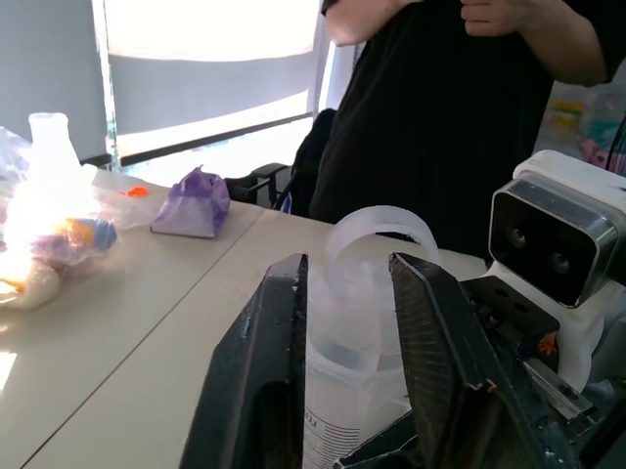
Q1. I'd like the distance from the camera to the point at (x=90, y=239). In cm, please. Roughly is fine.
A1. about 45 centimeters

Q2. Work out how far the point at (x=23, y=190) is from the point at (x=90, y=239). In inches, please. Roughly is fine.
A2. about 4 inches

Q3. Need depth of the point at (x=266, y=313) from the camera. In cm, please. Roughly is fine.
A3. about 7 centimeters

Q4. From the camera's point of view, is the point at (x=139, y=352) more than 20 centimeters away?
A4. yes

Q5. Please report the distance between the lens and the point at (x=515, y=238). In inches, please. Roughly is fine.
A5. about 6 inches

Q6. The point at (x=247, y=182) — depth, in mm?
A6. about 1173 millimeters

